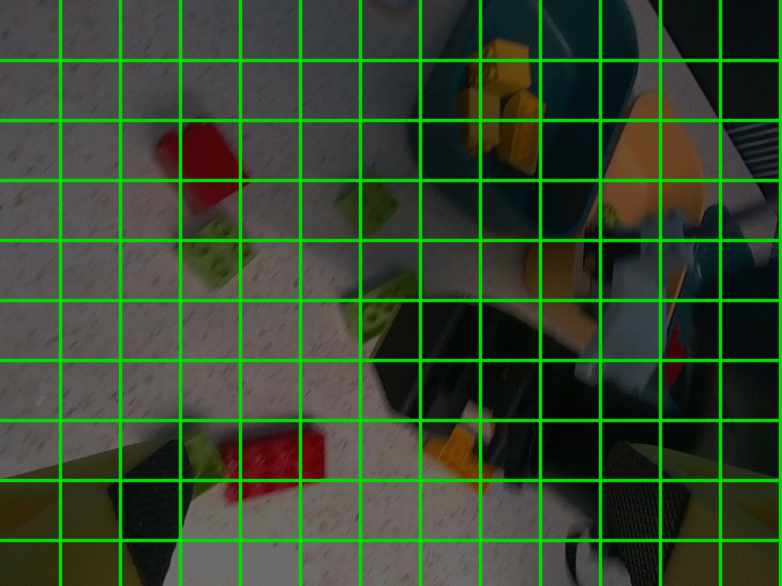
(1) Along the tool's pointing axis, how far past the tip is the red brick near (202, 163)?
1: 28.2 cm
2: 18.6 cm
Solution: 2: 18.6 cm
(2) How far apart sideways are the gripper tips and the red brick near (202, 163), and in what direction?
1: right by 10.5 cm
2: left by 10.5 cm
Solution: 2: left by 10.5 cm
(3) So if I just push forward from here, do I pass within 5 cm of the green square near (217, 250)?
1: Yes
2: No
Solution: 2: No
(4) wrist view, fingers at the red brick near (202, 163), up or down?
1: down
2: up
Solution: 2: up
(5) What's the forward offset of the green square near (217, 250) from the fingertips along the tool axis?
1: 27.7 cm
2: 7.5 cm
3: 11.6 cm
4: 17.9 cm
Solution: 4: 17.9 cm
